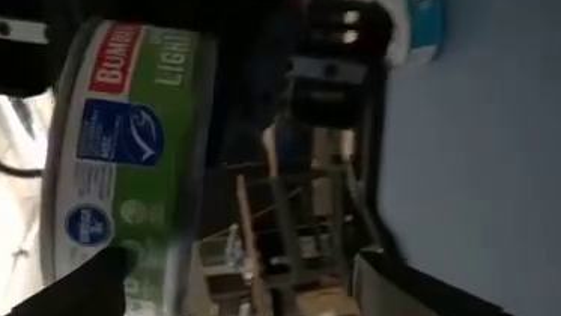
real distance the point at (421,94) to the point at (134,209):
453 millimeters.
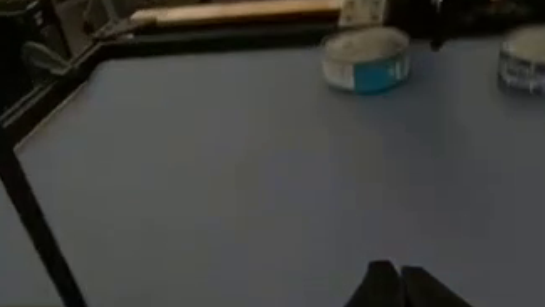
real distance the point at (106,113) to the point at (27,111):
69 millimeters.
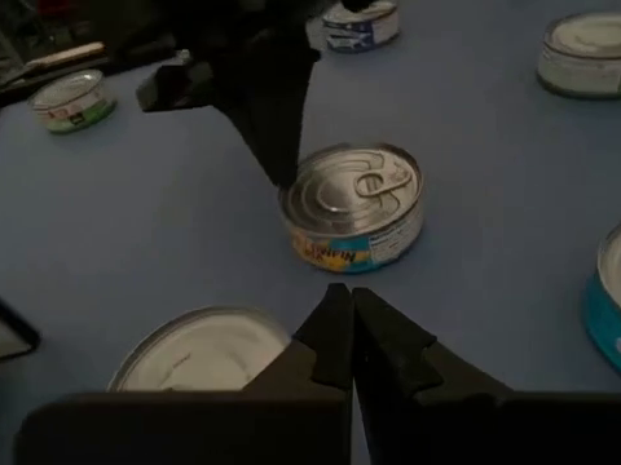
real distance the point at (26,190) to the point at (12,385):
222 millimeters.
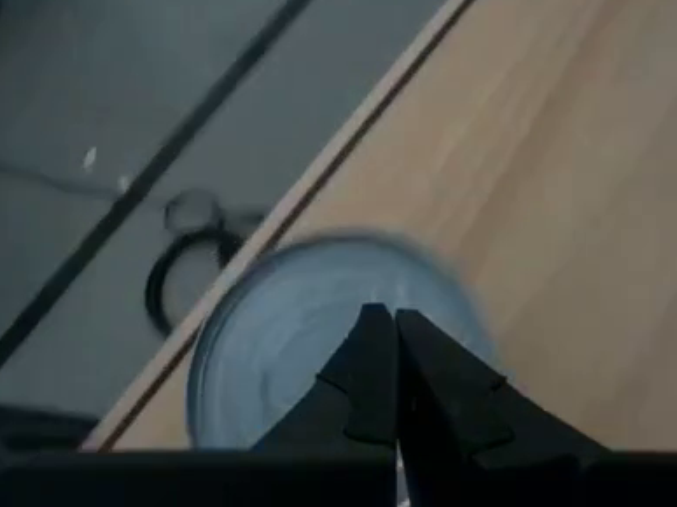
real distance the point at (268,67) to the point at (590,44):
1379 millimeters.
